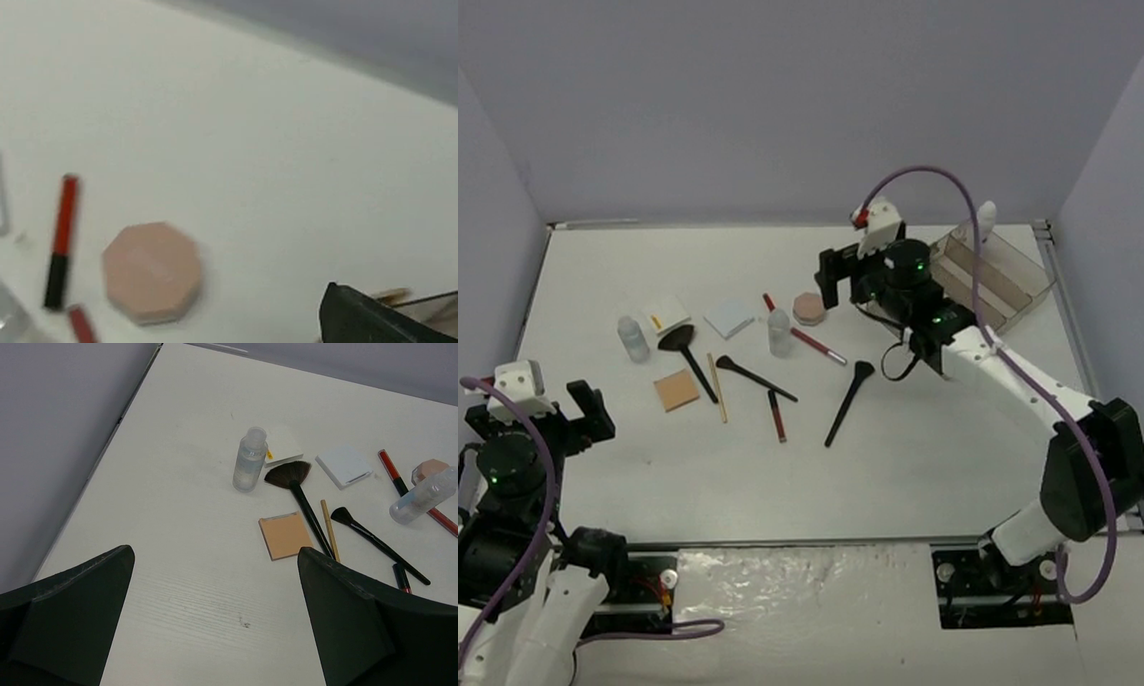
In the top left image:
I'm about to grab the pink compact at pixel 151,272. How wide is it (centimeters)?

6.3

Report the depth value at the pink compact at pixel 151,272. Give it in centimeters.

37.3

